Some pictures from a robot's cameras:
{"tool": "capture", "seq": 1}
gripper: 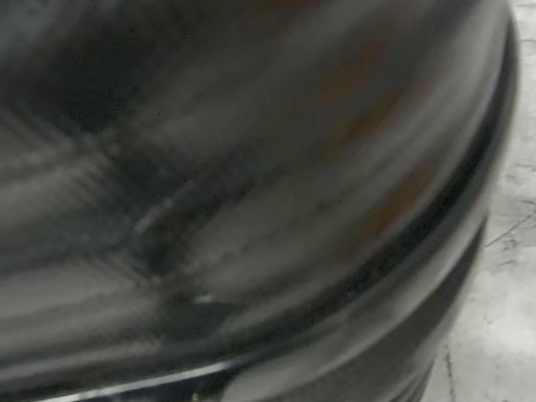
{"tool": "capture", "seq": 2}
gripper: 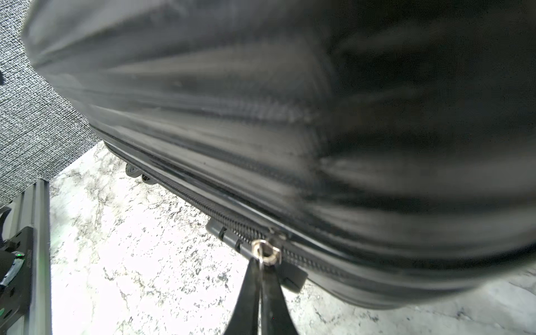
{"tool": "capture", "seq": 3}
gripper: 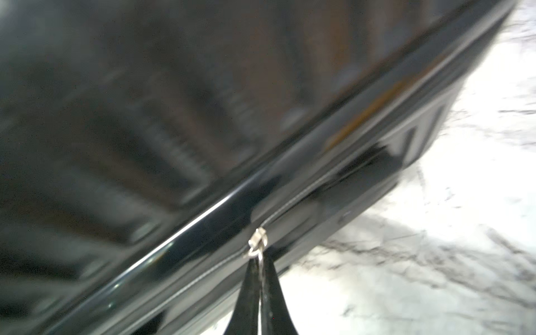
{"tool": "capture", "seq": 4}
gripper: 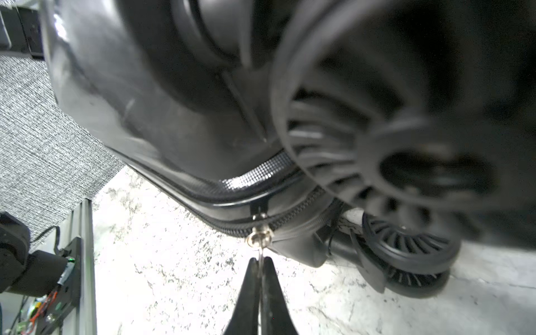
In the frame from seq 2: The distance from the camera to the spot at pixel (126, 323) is 207 mm.
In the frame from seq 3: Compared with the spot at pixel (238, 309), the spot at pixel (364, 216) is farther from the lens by 104 mm.
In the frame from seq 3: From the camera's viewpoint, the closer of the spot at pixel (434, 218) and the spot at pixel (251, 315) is the spot at pixel (251, 315).
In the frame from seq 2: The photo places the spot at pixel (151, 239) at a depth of 271 mm.
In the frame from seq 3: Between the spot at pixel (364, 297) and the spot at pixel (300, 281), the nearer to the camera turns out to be the spot at pixel (364, 297).
